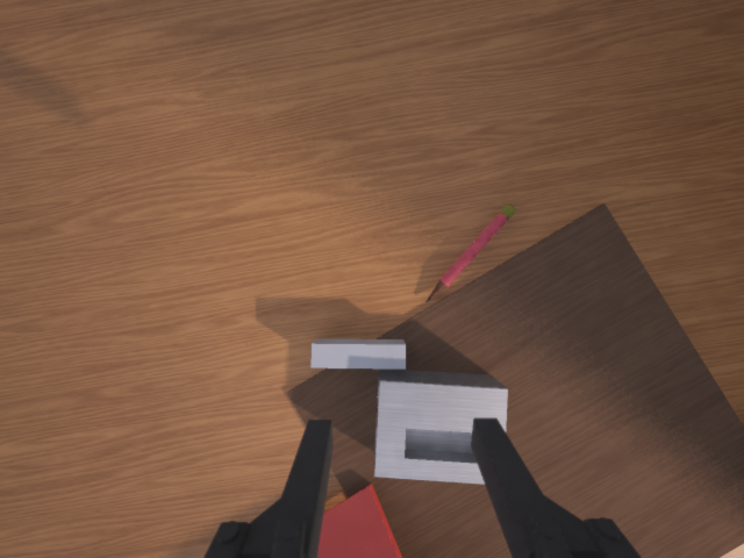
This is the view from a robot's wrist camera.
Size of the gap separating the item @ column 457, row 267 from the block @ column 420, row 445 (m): 0.050 meters
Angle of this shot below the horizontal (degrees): 89°
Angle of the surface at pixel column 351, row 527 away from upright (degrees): 62°
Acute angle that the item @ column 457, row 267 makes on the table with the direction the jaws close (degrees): 47°
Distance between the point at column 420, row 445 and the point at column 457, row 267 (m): 0.123 meters
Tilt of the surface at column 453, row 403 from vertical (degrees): 90°
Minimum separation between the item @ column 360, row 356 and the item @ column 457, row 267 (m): 0.032 meters
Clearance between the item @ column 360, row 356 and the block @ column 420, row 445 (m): 0.005 meters
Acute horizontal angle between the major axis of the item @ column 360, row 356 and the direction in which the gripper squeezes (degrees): 1°
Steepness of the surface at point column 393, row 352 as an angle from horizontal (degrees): 0°
